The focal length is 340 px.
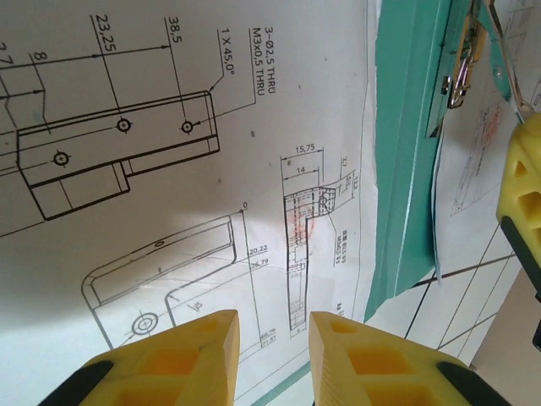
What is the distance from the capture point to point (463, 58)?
0.156 m

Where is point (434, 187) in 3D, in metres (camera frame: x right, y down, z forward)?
(0.094, -0.010, 0.190)

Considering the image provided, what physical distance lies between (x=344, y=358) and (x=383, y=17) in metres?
0.113

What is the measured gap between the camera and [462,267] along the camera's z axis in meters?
0.290

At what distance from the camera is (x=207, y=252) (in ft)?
0.371

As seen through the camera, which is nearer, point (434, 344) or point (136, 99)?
point (136, 99)

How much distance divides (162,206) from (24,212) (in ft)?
0.108

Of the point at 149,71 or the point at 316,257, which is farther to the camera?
the point at 316,257

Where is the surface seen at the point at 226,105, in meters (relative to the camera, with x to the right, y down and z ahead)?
(-0.012, -0.029, 0.097)

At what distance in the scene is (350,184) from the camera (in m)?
0.145

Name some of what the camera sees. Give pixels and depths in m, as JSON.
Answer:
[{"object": "flat teal-green folder", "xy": [406, 152], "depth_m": 0.162}]

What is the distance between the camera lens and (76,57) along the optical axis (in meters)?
0.071

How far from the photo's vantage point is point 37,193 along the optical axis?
77 millimetres

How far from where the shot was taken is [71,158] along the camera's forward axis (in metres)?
0.079

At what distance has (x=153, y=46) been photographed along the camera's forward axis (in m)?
0.079

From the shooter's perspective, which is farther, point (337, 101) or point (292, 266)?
point (292, 266)

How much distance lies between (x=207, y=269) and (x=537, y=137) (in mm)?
125

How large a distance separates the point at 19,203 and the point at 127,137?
28 mm
